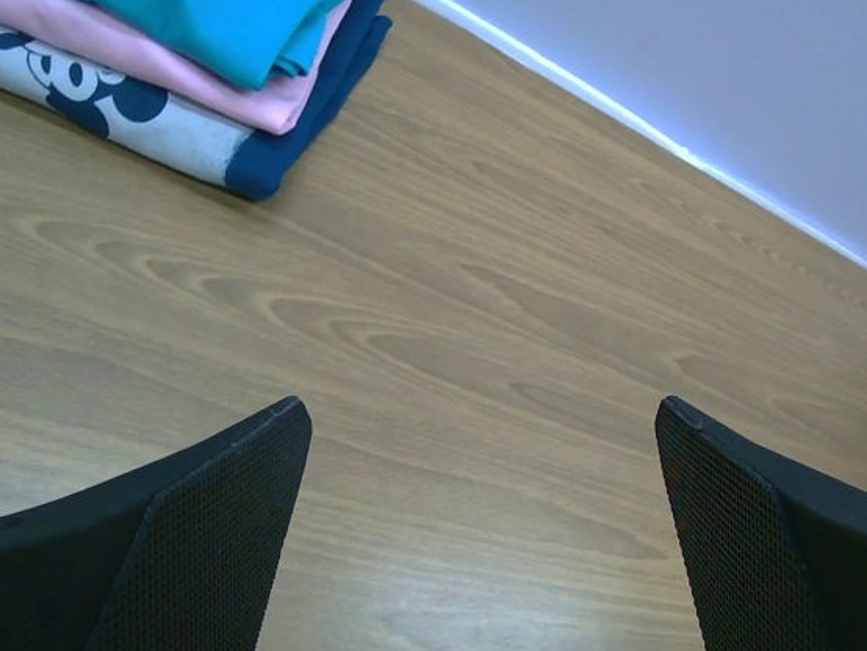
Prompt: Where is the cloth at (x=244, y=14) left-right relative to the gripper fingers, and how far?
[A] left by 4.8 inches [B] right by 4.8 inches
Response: [A] left by 4.8 inches

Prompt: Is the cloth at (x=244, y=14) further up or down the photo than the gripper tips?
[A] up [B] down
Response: [A] up

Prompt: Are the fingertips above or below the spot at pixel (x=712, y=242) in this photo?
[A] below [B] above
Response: [A] below

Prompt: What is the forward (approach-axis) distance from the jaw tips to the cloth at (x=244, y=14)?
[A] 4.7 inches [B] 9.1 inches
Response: [B] 9.1 inches

